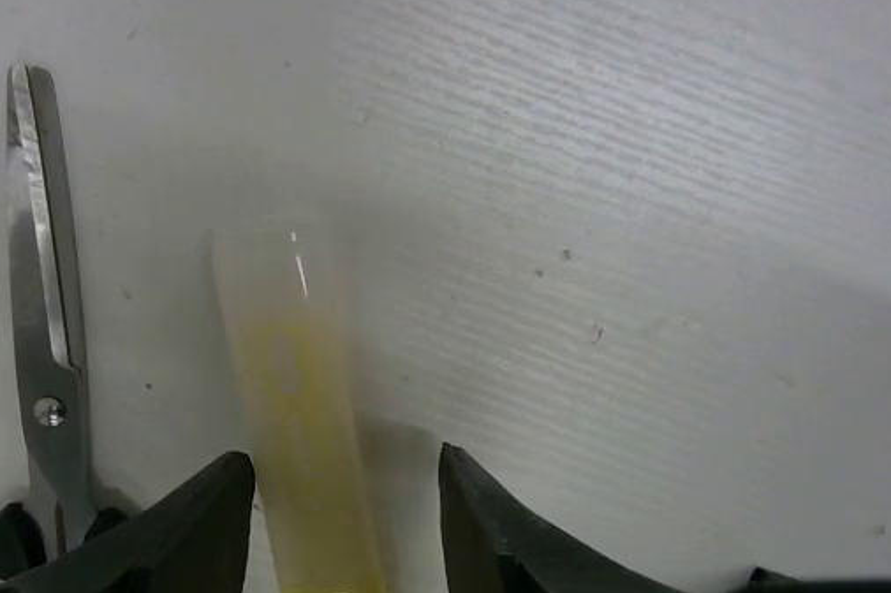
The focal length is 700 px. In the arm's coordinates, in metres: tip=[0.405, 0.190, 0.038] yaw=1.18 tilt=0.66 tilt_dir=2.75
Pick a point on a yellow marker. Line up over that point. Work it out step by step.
Yellow marker: at (305, 548)
Spot straight below the gripper: (345, 464)
Error right in the image: about -0.009 m
Error up in the image: about -0.018 m
Image right, in the arm's axes = (cos(yaw), sin(yaw)) = (cos(1.18), sin(1.18)) = (0.381, 0.925)
Image up, in the arm's axes = (-sin(yaw), cos(yaw)) = (-0.925, 0.381)
Move = error right * image right + error up * image up = -0.009 * (0.381, 0.925) + (-0.018) * (-0.925, 0.381) = (0.013, -0.015) m
Target = tip + move = (0.405, 0.190) + (0.013, -0.015) = (0.418, 0.175) m
Distance to move = sqrt(0.013^2 + (-0.015)^2) = 0.01985 m
Lined up already (within 0.02 m)? 0.01985 < 0.02, so yes
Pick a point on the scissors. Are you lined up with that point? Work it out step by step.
Scissors: at (46, 336)
Spot straight below the gripper: (345, 464)
Error right in the image: about -0.065 m
Error up in the image: about 0.027 m
Image right, in the arm's axes = (cos(yaw), sin(yaw)) = (cos(1.18), sin(1.18)) = (0.381, 0.925)
Image up, in the arm's axes = (-sin(yaw), cos(yaw)) = (-0.925, 0.381)
Move = error right * image right + error up * image up = -0.065 * (0.381, 0.925) + 0.027 * (-0.925, 0.381) = (-0.050, -0.050) m
Target = tip + move = (0.405, 0.190) + (-0.050, -0.050) = (0.355, 0.140) m
Distance to move = sqrt((-0.050)^2 + (-0.050)^2) = 0.071 m
Lined up (within 0.02 m)? 0.071 >= 0.02, so no
